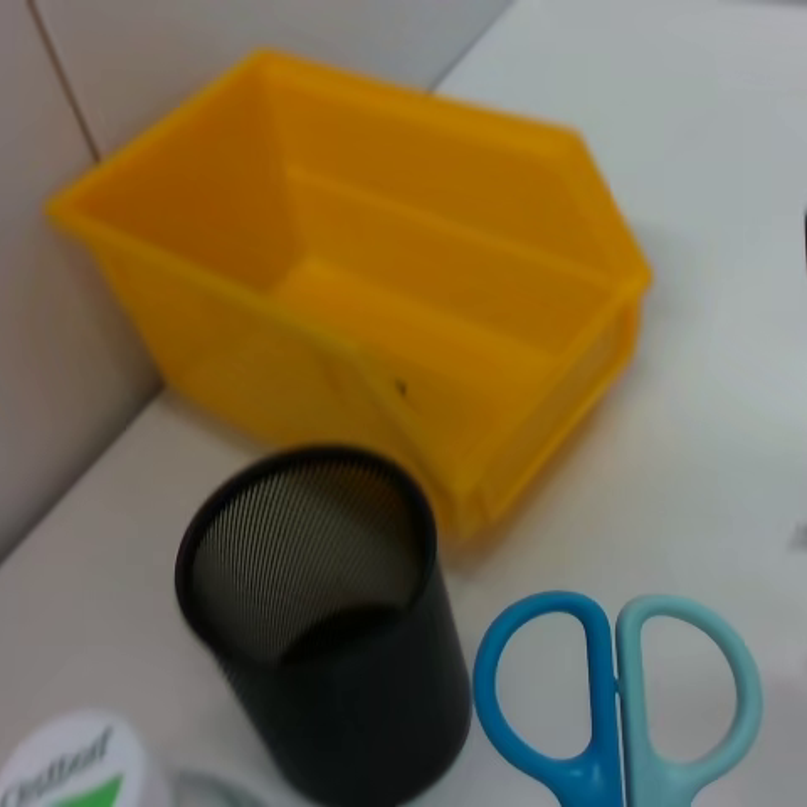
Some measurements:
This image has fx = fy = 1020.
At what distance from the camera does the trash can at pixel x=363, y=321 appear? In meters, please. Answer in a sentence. The trash can at pixel x=363, y=321 sits 0.543 m from the camera.
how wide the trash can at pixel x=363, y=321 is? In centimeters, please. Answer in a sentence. The width across the trash can at pixel x=363, y=321 works out to 24.1 cm.
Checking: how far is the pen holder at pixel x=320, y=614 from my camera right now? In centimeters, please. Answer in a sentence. Looking through the camera, the pen holder at pixel x=320, y=614 is about 40.7 cm away.
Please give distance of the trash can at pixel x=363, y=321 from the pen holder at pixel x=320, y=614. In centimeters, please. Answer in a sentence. The estimated distance from the pen holder at pixel x=320, y=614 to the trash can at pixel x=363, y=321 is 18.7 cm.
